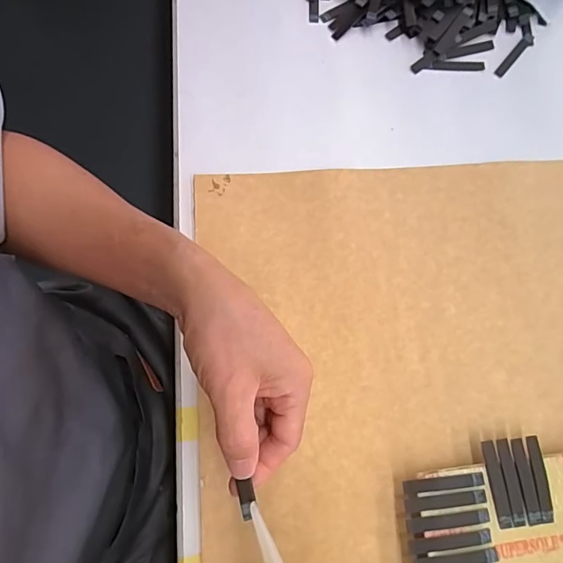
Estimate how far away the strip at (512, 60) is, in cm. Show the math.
Opposite edges: (529, 40), (495, 76)
Physical span ~ 4.8 cm
Apparent span = sqrt((529 - 495)**2 + (76 - 40)**2) = 50 px
Focal length ~ 430 px
Distance = focal length * physical span / apparent span = 430 * 4.8 / 50 = 41.3 cm
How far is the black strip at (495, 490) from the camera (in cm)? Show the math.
Opposite edges: (487, 440), (507, 528)
Physical span ~ 6.6 cm
Apparent span = sqrt((507 - 487)**2 + (528 - 440)**2) = 90 px
Distance = focal length * physical span / apparent span = 430 * 6.6 / 90 = 31.5 cm
